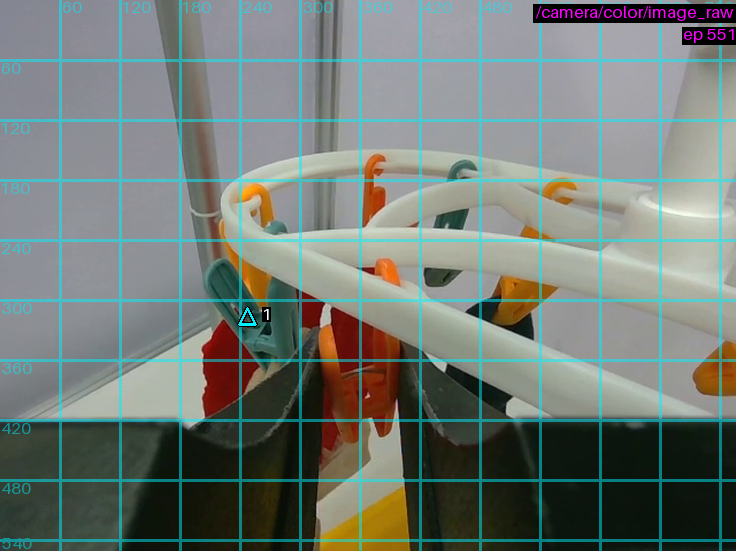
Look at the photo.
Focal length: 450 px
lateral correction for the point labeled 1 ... left
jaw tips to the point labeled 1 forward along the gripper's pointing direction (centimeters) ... 1.8
